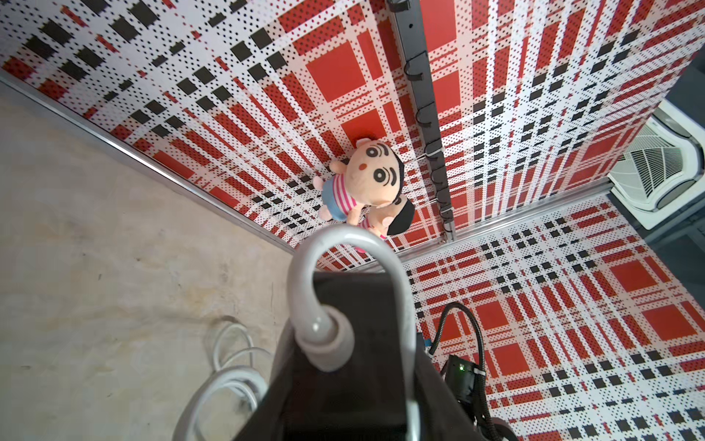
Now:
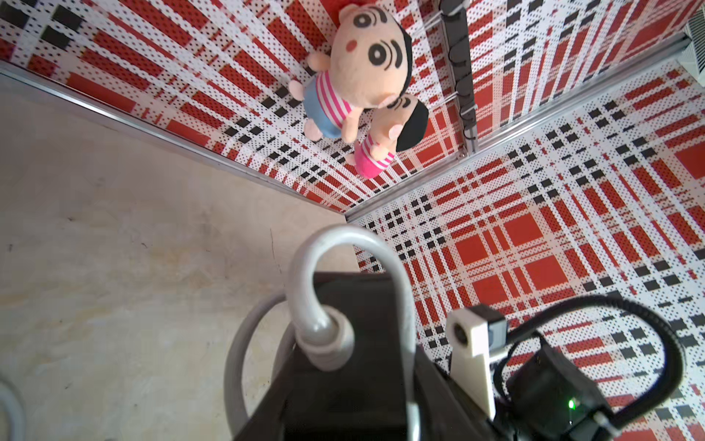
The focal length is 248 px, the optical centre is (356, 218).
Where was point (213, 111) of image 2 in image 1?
[249, 184]
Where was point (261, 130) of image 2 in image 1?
[281, 201]
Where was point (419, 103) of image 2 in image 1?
[408, 200]
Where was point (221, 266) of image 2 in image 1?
[230, 312]
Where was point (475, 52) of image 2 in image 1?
[451, 172]
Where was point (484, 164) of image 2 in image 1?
[461, 251]
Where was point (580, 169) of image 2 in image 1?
[538, 268]
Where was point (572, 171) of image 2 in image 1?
[532, 269]
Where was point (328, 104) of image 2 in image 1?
[340, 197]
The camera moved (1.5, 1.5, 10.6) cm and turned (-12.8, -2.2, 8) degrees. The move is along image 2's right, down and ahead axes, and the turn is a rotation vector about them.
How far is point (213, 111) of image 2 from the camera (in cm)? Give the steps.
Match in image 1: (249, 184)
Lens distortion: small, but non-square pixels can throw off triangulation
Depth: about 43.7 cm
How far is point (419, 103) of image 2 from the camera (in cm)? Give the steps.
Match in image 1: (408, 200)
Lens distortion: small, but non-square pixels can throw off triangulation
Depth: about 45.6 cm
